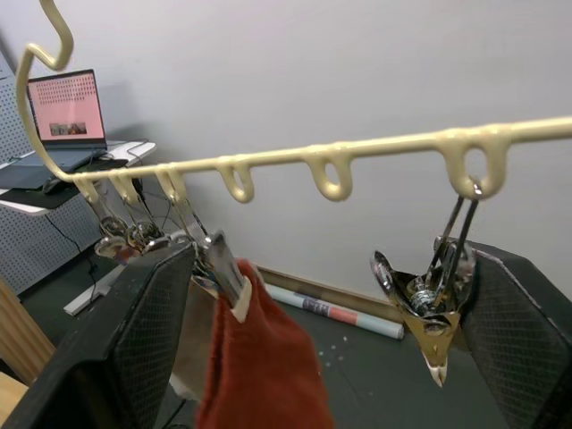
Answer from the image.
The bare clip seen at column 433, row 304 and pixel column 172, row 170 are 0.083 m apart.
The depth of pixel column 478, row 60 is 0.654 m.
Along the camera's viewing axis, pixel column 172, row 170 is 0.106 m out.
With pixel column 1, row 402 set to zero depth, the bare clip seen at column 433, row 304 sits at -0.253 m.
